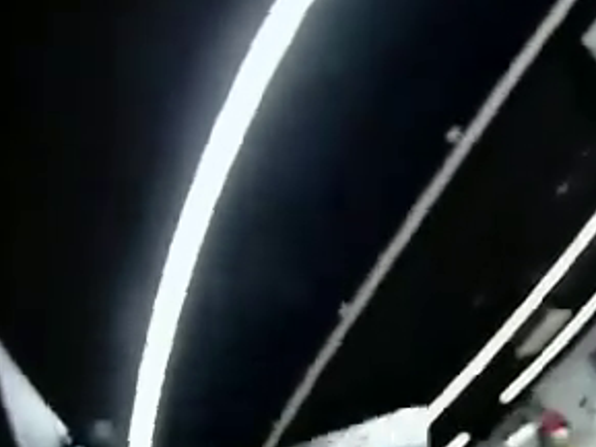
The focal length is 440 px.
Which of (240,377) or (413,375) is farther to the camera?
(413,375)

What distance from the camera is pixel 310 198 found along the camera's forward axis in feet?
9.10

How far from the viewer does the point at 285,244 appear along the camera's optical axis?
2944mm

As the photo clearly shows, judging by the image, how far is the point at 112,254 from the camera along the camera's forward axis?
8.129 ft

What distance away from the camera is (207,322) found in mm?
3158

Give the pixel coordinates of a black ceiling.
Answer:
[19, 29]

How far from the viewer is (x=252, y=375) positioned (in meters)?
3.68

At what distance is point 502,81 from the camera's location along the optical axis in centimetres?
244.4

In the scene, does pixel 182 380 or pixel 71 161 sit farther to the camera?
pixel 182 380

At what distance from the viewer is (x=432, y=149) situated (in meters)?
2.77

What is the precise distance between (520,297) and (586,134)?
194.4cm

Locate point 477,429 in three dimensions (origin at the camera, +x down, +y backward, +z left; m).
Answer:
(2.637, -4.792, -2.203)

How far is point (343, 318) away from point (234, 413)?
156.3cm

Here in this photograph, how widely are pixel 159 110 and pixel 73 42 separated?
1.964 feet

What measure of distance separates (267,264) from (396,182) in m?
1.04

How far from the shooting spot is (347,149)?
2628 millimetres

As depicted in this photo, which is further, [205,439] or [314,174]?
[205,439]

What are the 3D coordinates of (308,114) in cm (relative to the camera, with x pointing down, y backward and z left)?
(-61.2, -241.7, -4.0)
